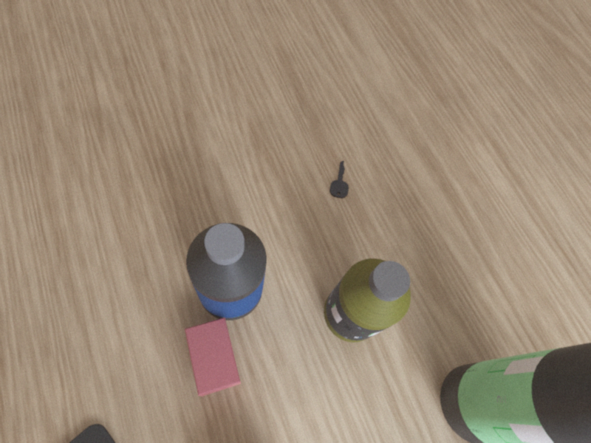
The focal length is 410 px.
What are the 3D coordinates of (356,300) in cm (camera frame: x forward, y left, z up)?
(34.8, -5.1, -6.6)

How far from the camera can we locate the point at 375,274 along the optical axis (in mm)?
326

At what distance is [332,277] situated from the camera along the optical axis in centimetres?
46.4

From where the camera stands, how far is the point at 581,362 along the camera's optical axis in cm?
26.0

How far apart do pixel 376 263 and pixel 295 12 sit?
44.9 cm

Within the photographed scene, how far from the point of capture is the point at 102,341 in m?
0.411

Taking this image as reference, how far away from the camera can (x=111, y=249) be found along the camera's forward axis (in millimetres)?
449

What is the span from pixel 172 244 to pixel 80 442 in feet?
0.662

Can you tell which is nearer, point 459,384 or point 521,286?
point 459,384

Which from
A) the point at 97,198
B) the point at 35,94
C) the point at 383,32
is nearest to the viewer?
the point at 97,198

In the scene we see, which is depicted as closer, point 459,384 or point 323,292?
point 459,384

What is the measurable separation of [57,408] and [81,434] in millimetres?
36

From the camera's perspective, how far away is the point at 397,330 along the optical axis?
448mm

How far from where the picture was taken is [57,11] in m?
0.577

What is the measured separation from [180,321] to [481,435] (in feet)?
0.992

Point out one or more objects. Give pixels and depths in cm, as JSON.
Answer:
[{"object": "block", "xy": [212, 356], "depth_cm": 38.1}, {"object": "bottle", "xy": [368, 300], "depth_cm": 34.1}, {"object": "key", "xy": [339, 184], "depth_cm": 50.9}]

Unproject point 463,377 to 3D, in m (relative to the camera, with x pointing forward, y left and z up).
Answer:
(0.393, -0.160, -0.149)

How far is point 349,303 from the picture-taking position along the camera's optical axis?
35.4 cm
